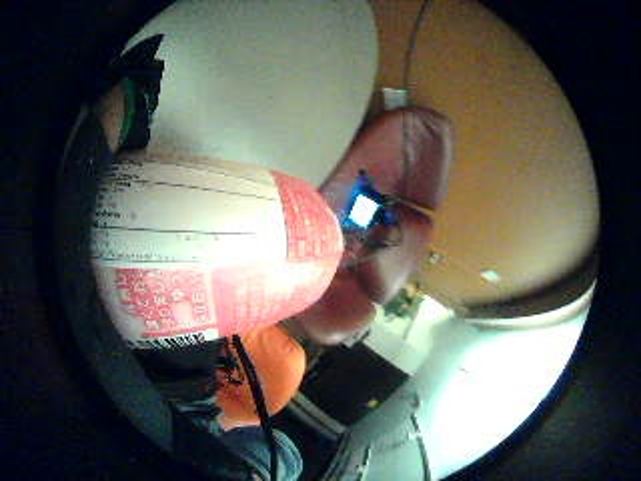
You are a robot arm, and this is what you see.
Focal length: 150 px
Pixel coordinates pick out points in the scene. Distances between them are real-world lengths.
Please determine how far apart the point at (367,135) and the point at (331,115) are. approx. 18.9 cm
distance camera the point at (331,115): approx. 30.7 cm
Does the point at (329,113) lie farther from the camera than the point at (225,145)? yes
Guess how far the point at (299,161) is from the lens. approx. 31.1 cm
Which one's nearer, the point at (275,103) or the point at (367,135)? the point at (275,103)
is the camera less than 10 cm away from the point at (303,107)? no
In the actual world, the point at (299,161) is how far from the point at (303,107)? approx. 11.8 cm
